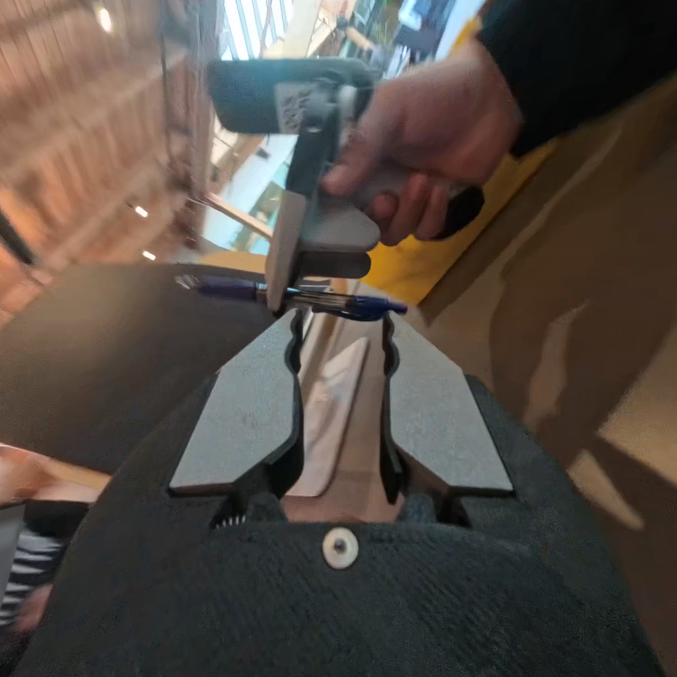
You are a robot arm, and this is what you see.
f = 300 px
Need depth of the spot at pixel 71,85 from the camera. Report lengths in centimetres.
Around 293 cm.
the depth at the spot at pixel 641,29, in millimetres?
Around 142 mm.
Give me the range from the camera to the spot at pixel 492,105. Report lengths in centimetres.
Around 17 cm.
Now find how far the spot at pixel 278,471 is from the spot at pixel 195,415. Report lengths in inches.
Around 1 in.
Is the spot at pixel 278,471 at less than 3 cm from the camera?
No.
